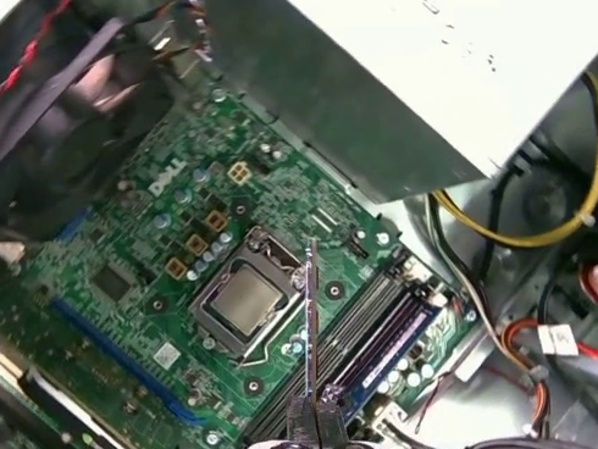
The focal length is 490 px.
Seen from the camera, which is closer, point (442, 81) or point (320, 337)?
point (442, 81)

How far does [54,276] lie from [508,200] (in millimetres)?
287

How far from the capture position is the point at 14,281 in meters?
0.26

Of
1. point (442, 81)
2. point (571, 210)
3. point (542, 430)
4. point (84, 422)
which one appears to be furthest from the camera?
point (571, 210)

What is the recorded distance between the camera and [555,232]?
0.25 metres

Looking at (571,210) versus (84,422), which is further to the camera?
(571,210)

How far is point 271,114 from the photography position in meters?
0.30

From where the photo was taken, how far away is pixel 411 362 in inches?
11.58

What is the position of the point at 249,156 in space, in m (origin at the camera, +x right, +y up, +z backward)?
(-0.030, 0.041, -0.294)

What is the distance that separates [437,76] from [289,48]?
2.39 inches

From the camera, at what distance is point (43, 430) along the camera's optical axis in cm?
27.3

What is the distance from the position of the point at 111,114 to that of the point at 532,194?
0.26 meters

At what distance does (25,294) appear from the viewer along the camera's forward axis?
25.8 centimetres

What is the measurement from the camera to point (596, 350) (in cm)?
24.0

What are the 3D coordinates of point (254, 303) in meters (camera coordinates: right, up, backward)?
(-0.026, -0.046, -0.285)

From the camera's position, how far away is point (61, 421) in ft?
0.70

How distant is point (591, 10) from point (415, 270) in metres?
0.17

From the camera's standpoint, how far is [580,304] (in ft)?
1.02

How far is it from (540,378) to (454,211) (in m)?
0.11

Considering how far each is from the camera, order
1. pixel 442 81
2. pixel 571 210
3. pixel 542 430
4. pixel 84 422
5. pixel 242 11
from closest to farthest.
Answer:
pixel 442 81 < pixel 242 11 < pixel 84 422 < pixel 542 430 < pixel 571 210

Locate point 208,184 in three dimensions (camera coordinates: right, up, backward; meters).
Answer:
(-0.055, 0.024, -0.291)

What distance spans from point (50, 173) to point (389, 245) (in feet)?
0.63

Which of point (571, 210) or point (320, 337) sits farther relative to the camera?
point (571, 210)
